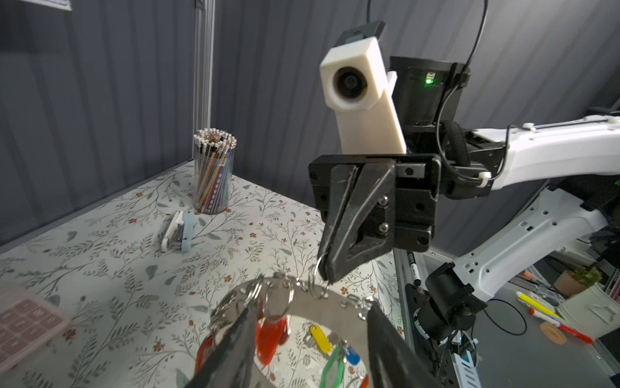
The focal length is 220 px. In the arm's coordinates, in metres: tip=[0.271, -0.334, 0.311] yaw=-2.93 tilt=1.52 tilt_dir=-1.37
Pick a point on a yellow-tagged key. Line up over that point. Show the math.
Yellow-tagged key: pixel (317, 333)
Where the gripper would land: below the picture
Gap right in the picture ≈ 0.085 m
Gap up in the picture ≈ 0.167 m
Picture right, in the arm's axes = (cos(yaw), sin(yaw)) = (cos(-2.93), sin(-2.93)) = (-0.978, -0.210)
Picture up, in the arm's axes = (-sin(yaw), cos(yaw)) = (0.210, -0.978)
Move = gap right · picture right + gap up · picture up = 0.085 · (-0.978, -0.210) + 0.167 · (0.210, -0.978) = (-0.048, -0.181) m
Goal = tip + move = (0.271, -0.334) + (-0.048, -0.181) = (0.223, -0.515) m
Distance to move = √((-0.048)² + (-0.181)²) = 0.187 m
Lined up to begin with (within 0.02 m)? 0.187 ≥ 0.02, so no
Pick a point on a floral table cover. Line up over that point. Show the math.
Floral table cover: pixel (139, 296)
Where the gripper would land: below the picture
Gap right in the picture ≈ -0.221 m
Gap up in the picture ≈ 0.179 m
Picture right, in the arm's axes = (cos(yaw), sin(yaw)) = (cos(-2.93), sin(-2.93)) = (-0.978, -0.210)
Picture up, in the arm's axes = (-sin(yaw), cos(yaw)) = (0.210, -0.978)
Move = gap right · picture right + gap up · picture up = -0.221 · (-0.978, -0.210) + 0.179 · (0.210, -0.978) = (0.254, -0.129) m
Goal = tip + move = (0.271, -0.334) + (0.254, -0.129) = (0.525, -0.463) m
Distance to move = √(0.254² + (-0.129)²) = 0.285 m
Lined up to begin with (within 0.02 m)? 0.285 ≥ 0.02, so no
